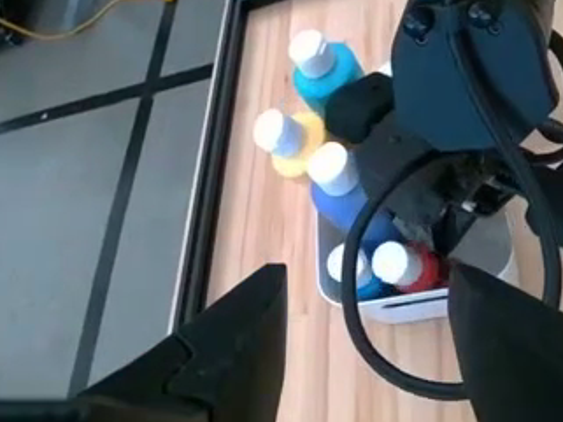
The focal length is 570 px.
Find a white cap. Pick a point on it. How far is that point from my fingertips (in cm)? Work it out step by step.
Where the fingertips would meet: at (373, 295), depth ≈ 11.0 cm
White cap: at (309, 49), depth ≈ 39.5 cm
Ahead = object depth - fingertip depth = 39.5 - 11.0 = 28.5 cm
Right of the fingertips ≈ -1.8 cm
Down from the fingertips ≈ -12.1 cm
Straight-line distance = √(ahead² + right² + down²) = √(28.5² + (-1.8)² + (-12.1)²) = 31.0 cm
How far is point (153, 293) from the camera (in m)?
1.703
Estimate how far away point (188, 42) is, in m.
2.167
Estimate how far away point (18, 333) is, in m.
1.867
